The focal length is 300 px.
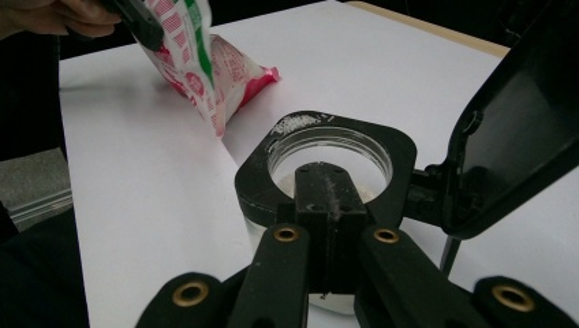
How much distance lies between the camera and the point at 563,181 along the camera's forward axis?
0.745ft

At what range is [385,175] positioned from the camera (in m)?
0.140

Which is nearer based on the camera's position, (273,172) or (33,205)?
(273,172)

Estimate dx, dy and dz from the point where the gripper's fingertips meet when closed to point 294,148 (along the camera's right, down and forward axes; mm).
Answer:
(-6, -15, 47)

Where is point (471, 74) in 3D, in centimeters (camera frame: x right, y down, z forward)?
(21.7, -10.6, 35.0)

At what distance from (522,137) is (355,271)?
0.186 feet

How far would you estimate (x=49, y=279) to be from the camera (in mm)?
279

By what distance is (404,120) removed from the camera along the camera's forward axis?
29.2cm

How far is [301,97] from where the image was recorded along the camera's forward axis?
1.091 feet

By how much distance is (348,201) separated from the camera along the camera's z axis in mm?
80

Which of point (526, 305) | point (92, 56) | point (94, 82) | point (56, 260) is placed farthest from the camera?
point (92, 56)

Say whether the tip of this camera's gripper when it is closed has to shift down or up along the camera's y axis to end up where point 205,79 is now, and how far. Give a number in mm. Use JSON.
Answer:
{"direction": "up", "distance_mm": 73}

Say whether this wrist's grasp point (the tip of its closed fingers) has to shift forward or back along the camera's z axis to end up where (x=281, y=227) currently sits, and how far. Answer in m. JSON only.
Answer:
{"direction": "back", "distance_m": 0.038}

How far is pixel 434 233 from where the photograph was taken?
200 mm

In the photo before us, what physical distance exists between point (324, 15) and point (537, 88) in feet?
1.635

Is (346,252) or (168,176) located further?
(168,176)

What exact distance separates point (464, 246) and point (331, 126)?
0.123 m

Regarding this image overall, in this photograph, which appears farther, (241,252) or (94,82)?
(94,82)

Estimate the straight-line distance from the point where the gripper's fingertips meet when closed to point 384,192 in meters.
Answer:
0.033

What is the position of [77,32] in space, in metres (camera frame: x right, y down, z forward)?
(-0.206, -0.128, 0.286)

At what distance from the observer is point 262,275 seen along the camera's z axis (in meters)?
0.058

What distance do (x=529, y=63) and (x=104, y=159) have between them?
12.28 inches

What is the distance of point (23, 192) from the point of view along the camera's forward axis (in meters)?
1.198

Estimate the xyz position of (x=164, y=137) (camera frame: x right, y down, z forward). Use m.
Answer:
(-0.125, -0.026, 0.297)

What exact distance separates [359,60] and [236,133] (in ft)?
0.667

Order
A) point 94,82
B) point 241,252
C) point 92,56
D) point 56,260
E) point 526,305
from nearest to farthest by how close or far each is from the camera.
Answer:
point 526,305
point 241,252
point 56,260
point 94,82
point 92,56

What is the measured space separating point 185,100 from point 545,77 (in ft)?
1.080
